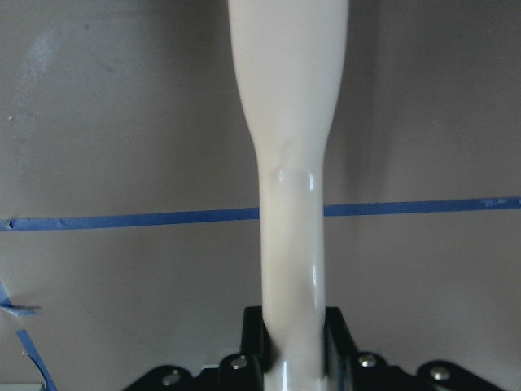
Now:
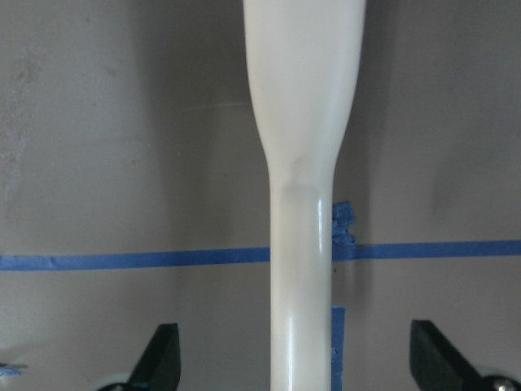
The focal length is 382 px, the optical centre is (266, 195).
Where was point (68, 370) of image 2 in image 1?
[79, 310]
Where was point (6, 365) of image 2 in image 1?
[22, 307]
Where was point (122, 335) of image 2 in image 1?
[123, 282]
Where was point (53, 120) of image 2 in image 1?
[58, 108]
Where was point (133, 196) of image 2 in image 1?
[129, 171]
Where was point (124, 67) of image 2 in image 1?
[119, 65]
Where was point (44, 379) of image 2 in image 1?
[58, 317]
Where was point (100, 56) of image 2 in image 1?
[98, 56]
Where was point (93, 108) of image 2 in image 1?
[93, 99]
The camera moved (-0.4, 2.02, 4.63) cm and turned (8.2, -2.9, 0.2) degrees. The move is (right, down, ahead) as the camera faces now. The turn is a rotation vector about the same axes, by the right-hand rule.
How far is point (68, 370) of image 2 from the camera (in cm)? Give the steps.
In image 1: (79, 310)
Lens distortion: small
Corrected for the turn = (79, 310) rotated by (-8.2, 2.9, -0.2) degrees = (93, 370)
Parallax in x = 93 − 68 = 25 px
Pixels from centre = 93 − 266 = -173 px
Depth = (focal length × move right − pixels from centre × move ahead) / parallax = (382 × (-0.4) − (-173) × 4.63) / 25 = (-152.8 − (-800.99)) / 25 = 648.19 / 25 = 25.9 cm
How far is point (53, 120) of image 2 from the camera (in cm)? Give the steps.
In image 1: (58, 108)
Lens distortion: small
Corrected for the turn = (58, 108) rotated by (-8.2, 2.9, -0.2) degrees = (86, 166)
Parallax in y = 166 − 120 = 46 px
Pixels from centre = 166 − 195 = -29 px
Depth = (focal length × move down − pixels from centre × move ahead) / parallax = (382 × 2.02 − (-29) × 4.63) / 46 = (771.64 − (-134.27)) / 46 = 905.91 / 46 = 19.7 cm
